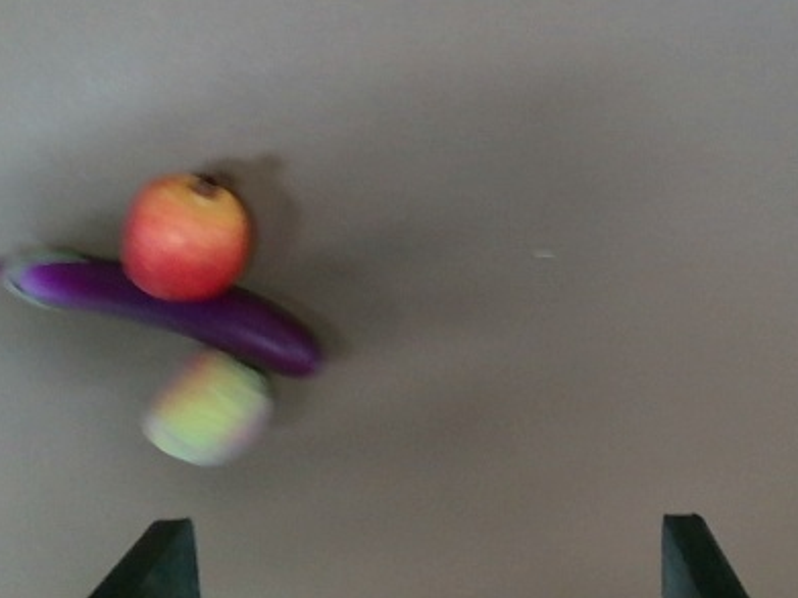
1. Quick one: is the apple under 1.4 inches wide? Answer yes or no.
no
2. Estimate depth: the apple. Measure in inches. Reply in plain English.
Depth: 18.8 inches.
